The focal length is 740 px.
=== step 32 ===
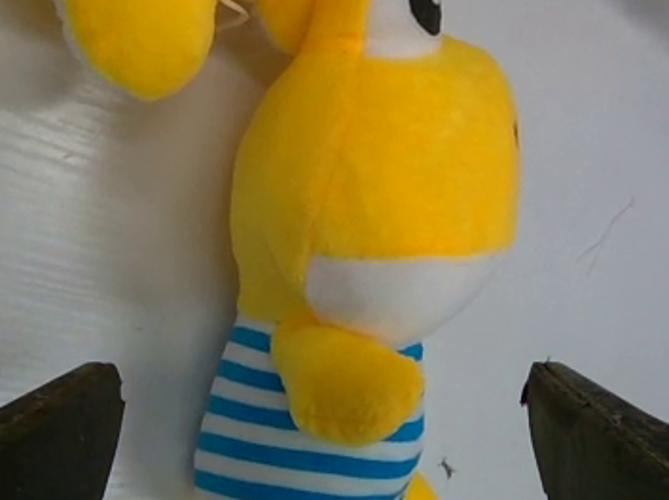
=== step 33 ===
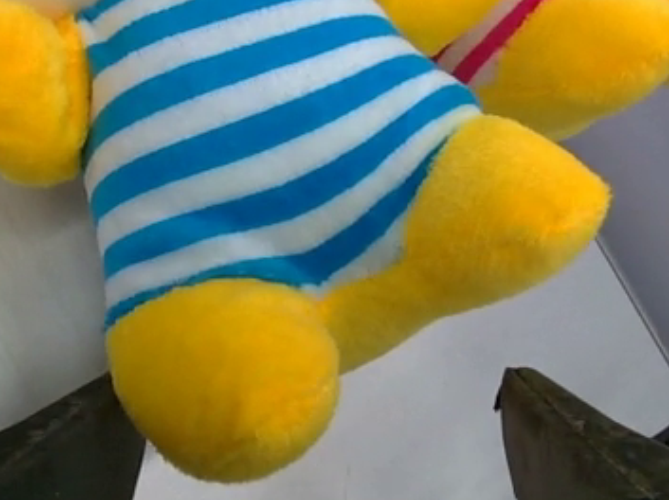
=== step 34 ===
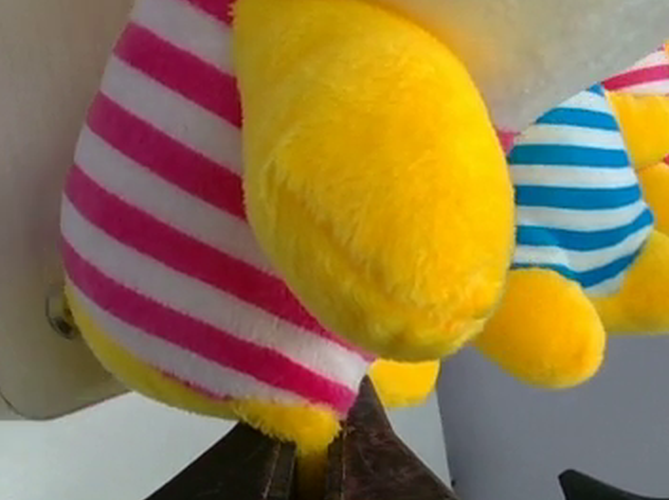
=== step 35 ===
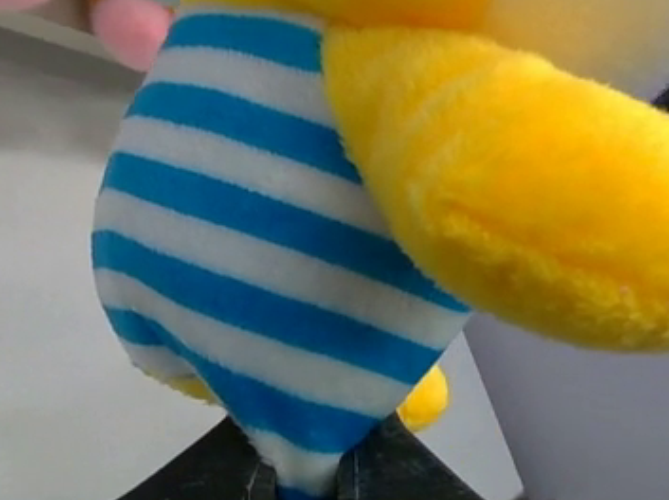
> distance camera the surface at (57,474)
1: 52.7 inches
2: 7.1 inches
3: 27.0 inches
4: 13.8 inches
4
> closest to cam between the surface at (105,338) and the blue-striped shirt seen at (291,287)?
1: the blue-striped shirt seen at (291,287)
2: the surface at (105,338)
1
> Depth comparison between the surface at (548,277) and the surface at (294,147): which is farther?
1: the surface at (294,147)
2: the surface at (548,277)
1
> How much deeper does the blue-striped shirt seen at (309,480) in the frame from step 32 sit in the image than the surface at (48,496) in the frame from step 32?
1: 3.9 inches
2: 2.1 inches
1
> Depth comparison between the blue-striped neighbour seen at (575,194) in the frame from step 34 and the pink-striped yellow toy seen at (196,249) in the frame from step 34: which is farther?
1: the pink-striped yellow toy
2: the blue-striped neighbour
2
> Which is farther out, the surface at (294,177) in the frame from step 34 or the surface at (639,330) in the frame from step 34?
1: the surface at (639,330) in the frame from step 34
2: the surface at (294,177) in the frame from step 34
1
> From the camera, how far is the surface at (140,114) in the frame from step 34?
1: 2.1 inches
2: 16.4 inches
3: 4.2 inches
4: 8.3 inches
3
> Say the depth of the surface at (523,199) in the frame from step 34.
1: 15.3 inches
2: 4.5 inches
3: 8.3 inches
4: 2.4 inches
3
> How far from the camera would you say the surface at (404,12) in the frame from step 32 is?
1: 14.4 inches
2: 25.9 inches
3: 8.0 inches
3
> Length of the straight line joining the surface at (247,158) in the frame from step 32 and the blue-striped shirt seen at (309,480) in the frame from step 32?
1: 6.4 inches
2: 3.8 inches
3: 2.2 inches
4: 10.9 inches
2
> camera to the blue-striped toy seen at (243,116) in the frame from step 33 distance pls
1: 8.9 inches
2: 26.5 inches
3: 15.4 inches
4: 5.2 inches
4
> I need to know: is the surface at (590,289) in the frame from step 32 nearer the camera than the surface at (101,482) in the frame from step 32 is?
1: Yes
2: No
2
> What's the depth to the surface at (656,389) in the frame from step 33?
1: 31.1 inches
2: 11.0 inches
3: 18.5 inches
1
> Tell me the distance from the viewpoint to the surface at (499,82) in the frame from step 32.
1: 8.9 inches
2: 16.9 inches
1
